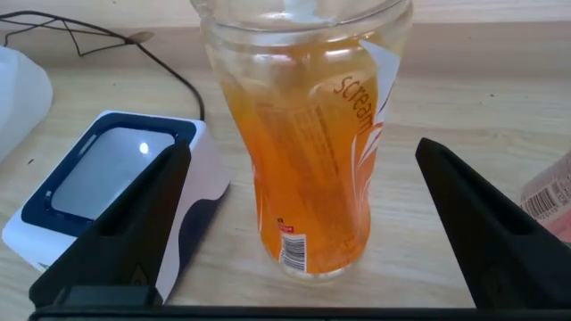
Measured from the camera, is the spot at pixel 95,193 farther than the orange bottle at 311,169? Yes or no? yes
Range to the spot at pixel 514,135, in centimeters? 25.2
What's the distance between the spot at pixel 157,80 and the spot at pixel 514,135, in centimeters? 39.9
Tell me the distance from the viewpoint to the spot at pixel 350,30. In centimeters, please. 7.4
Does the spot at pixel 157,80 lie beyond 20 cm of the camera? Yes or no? yes
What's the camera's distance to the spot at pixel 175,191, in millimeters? 107
